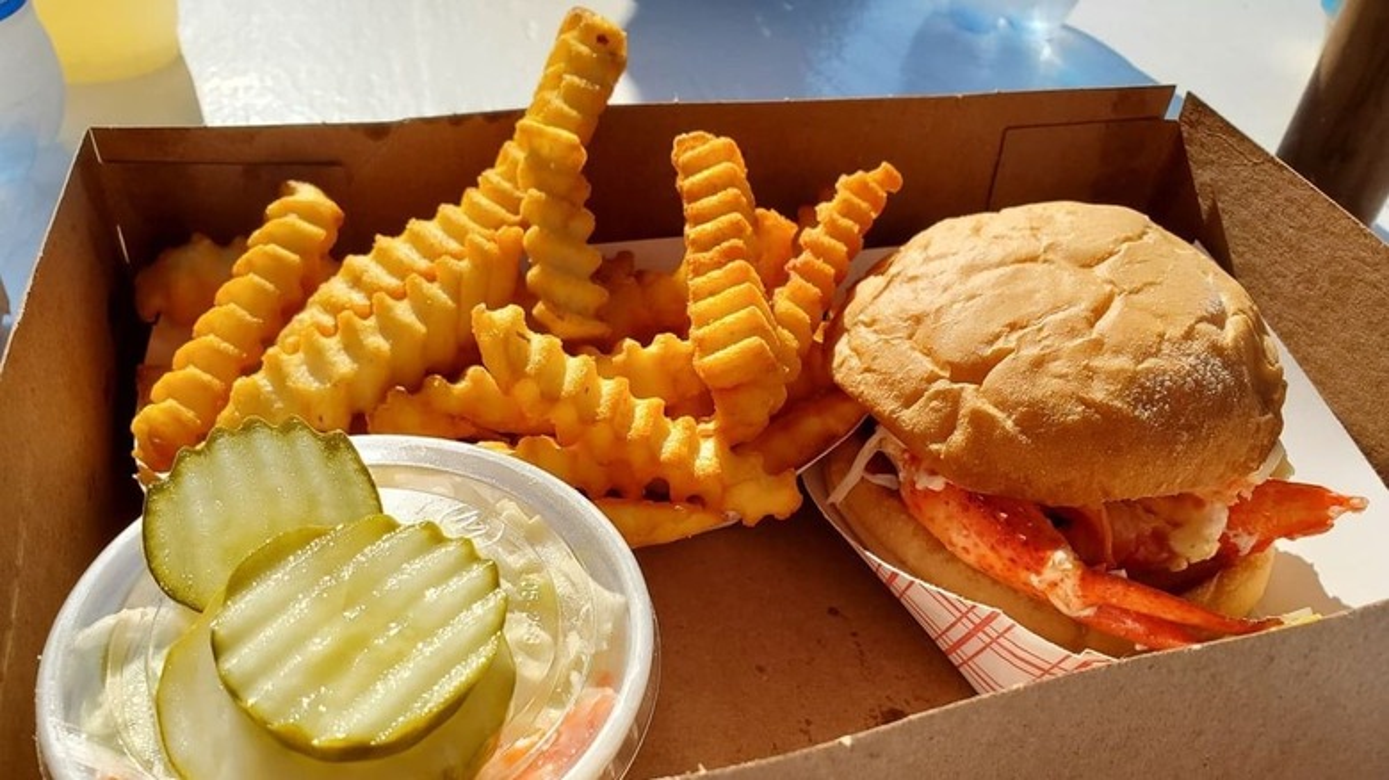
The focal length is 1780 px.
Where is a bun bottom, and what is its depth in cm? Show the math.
Position in the image: (974, 586)
Opposite edges: (839, 511), (1245, 615)
Span in pixels = sqrt((1245 - 839)^2 + (615 - 511)^2) = 419 px
True span ≈ 9.4 cm
Distance = focal length * true span / span in pixels = 1780 * 9.4 / 419 = 39.9 cm
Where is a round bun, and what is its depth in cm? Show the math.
Position in the image: (1064, 358)
Opposite edges: (839, 319), (1281, 394)
Span in pixels = sqrt((1281 - 839)^2 + (394 - 319)^2) = 448 px
True span ≈ 9.6 cm
Distance = focal length * true span / span in pixels = 1780 * 9.6 / 448 = 38.1 cm
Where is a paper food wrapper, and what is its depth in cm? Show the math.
Position in the image: (962, 620)
Opposite edges: (802, 481), (1047, 677)
Span in pixels = sqrt((1047 - 802)^2 + (677 - 481)^2) = 314 px
True span ≈ 6.8 cm
Distance = focal length * true span / span in pixels = 1780 * 6.8 / 314 = 38.5 cm
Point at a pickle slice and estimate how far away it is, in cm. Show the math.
Position in the image: (357, 636)
Opposite edges: (218, 672), (503, 601)
Span in pixels = sqrt((503 - 218)^2 + (672 - 601)^2) = 294 px
True span ≈ 4.9 cm
Distance = focal length * true span / span in pixels = 1780 * 4.9 / 294 = 29.7 cm
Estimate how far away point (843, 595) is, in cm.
42.0
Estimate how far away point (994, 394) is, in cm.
37.8
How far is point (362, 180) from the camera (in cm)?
44.8
